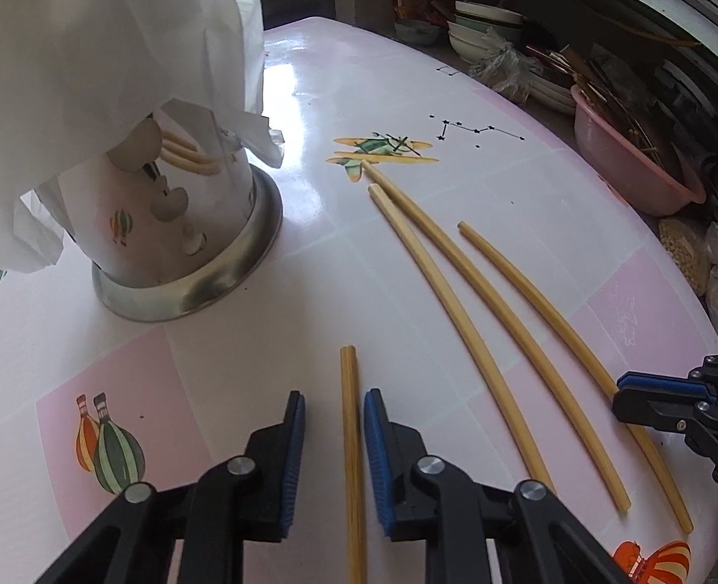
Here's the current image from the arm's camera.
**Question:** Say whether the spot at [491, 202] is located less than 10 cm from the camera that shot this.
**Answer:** No

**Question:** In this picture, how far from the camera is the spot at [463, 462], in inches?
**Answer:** Around 4.5 in

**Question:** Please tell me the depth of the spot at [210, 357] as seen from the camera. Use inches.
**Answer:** Around 5.2 in

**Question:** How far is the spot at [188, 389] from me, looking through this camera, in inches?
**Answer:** Around 4.9 in

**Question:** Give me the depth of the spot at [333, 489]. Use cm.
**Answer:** Around 10.9 cm

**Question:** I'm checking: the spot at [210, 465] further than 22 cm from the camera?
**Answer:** No

